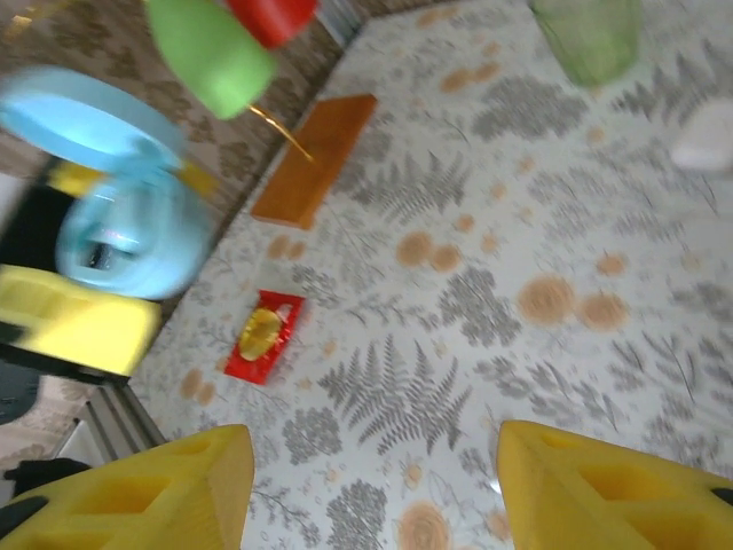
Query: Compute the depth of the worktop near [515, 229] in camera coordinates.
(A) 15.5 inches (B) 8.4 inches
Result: A
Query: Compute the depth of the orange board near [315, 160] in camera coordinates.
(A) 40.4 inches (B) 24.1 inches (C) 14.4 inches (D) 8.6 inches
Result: B
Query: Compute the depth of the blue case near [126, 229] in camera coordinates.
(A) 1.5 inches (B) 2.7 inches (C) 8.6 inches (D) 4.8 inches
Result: D
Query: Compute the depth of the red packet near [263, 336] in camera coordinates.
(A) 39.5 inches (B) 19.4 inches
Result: B
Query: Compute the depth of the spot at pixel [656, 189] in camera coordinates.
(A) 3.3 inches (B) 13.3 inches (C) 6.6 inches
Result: B
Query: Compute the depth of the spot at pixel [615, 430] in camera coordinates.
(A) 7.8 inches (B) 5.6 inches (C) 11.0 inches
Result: C
